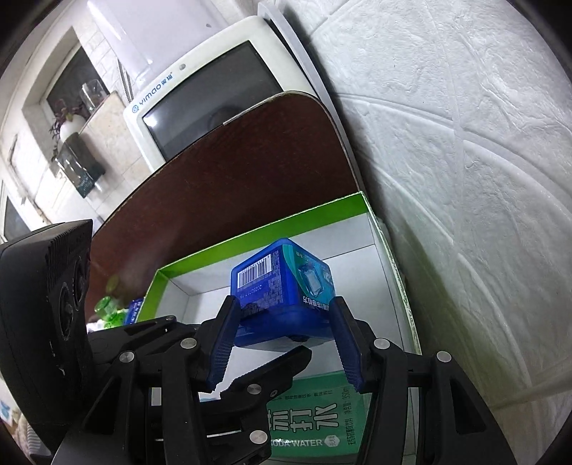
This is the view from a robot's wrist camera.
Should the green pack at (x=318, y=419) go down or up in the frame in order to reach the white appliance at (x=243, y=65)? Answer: Up.
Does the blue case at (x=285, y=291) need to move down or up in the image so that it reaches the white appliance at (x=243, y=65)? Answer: Up.
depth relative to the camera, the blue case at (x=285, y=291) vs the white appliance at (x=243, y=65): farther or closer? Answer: Closer.
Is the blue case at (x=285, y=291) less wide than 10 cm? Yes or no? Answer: Yes.
